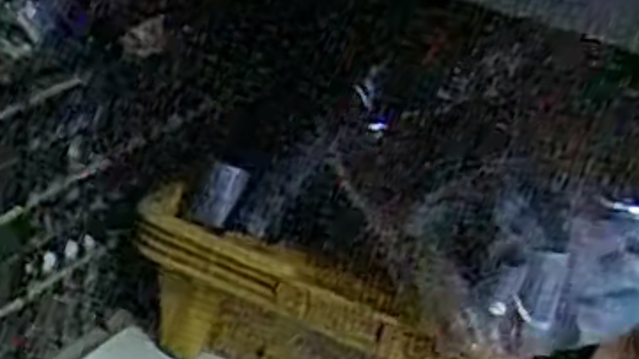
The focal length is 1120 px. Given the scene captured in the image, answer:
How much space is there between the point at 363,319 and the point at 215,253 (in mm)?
122

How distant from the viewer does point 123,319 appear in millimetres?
891

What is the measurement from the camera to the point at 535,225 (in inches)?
28.68

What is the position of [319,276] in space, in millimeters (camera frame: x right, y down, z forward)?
(0, 66, 754)

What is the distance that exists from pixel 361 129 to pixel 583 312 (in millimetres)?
198

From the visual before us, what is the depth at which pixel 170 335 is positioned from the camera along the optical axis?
0.88m

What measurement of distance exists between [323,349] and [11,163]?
25.4cm

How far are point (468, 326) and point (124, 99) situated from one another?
0.29 meters

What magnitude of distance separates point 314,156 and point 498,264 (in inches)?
7.07

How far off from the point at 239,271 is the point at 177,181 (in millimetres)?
113

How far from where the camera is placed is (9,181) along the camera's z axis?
735mm

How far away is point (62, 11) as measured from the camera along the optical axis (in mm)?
731

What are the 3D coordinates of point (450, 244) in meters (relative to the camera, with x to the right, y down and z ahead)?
(0.082, 0.042, 0.715)

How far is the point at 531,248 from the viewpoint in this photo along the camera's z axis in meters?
0.72

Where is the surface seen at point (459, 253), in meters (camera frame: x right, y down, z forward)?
(0.087, 0.047, 0.711)

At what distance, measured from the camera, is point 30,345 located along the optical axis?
0.82 meters

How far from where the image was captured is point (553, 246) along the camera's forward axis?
0.73 meters

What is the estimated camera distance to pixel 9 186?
73.9 centimetres
